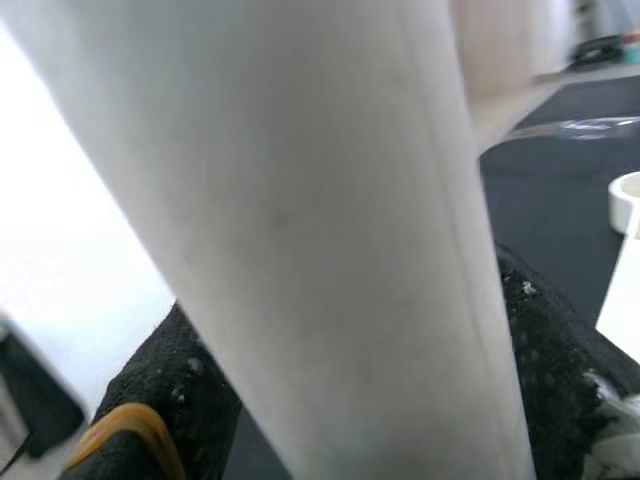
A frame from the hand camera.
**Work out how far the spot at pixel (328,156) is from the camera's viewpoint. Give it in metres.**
Roughly 0.047 m

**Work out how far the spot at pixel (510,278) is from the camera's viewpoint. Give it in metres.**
Roughly 0.070 m

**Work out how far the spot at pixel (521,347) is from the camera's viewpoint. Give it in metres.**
Roughly 0.068 m

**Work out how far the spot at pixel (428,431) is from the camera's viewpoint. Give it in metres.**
Roughly 0.056 m

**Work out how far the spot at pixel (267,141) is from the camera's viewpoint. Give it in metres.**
Roughly 0.047 m

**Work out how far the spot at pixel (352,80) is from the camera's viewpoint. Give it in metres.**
Roughly 0.046 m

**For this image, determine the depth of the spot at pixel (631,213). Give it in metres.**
Roughly 0.404 m

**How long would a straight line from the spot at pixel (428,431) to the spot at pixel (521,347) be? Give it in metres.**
Roughly 0.024 m

